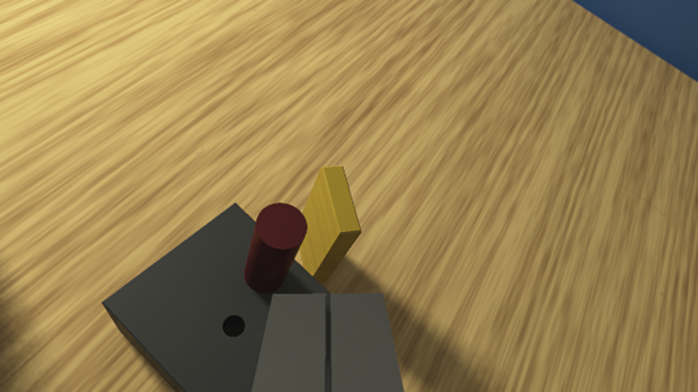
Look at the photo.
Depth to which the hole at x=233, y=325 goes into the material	0.5 inches
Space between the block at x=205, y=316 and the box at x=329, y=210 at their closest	0.5 inches
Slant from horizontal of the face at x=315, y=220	90°
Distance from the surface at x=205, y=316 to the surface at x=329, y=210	2.5 inches
